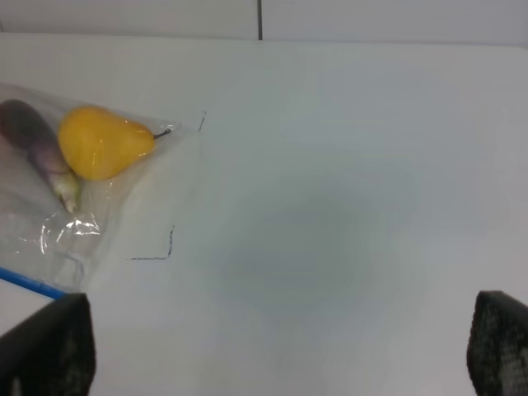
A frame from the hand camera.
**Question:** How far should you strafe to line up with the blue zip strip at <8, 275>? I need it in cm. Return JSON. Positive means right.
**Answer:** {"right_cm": -22.3}

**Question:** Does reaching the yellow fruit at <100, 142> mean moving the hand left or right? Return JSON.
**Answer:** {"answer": "left"}

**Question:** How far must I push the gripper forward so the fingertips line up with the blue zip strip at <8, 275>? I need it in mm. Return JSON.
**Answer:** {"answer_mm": 299}

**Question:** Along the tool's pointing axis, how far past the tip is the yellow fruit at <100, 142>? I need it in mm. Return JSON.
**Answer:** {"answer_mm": 398}

